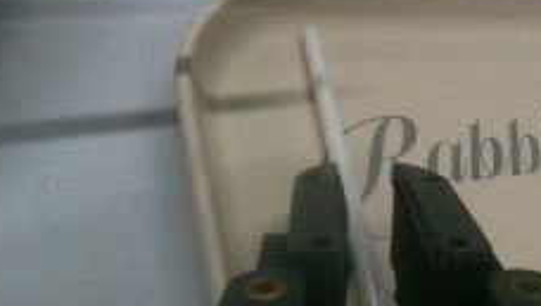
| distance to the spot at x=27, y=32 minus distance to the tray at x=205, y=200 | 2.2cm |
| point-to-point distance the spot at x=1, y=209–the tray at x=205, y=200 | 3.9cm |
| Euclidean distance the spot at x=468, y=58 to the spot at x=36, y=105 | 11.4cm |
